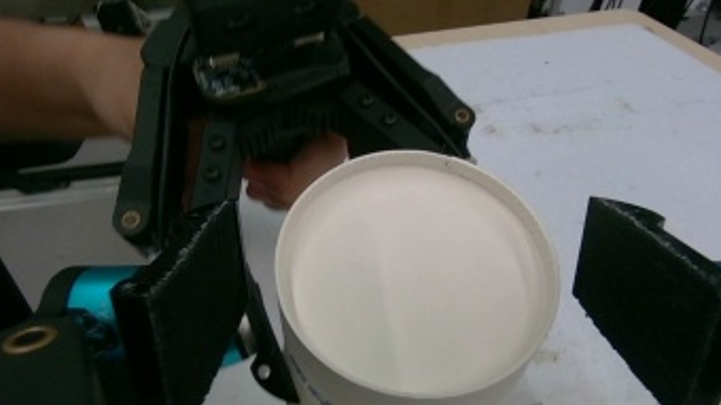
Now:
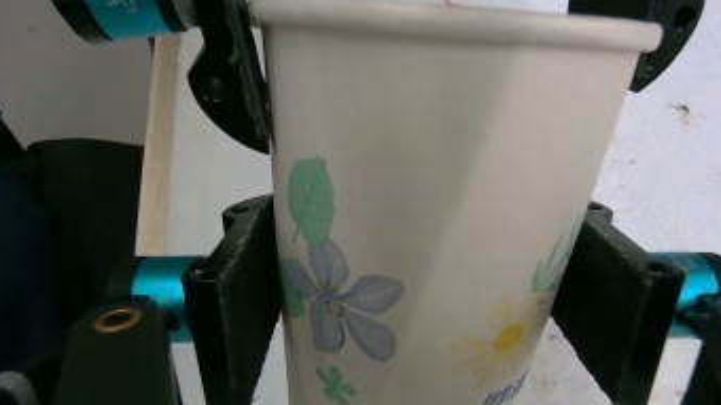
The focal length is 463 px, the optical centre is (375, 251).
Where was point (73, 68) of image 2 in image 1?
hidden
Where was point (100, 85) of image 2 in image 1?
hidden
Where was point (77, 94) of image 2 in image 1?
hidden
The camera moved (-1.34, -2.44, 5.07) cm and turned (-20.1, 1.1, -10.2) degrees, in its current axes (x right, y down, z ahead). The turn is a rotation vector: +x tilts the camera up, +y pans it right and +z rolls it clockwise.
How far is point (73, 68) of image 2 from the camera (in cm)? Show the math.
Match in image 1: hidden, so can't triangulate
Depth ≈ 96.8 cm
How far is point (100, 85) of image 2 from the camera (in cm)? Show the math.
Match in image 1: hidden, so can't triangulate
Depth ≈ 95.5 cm
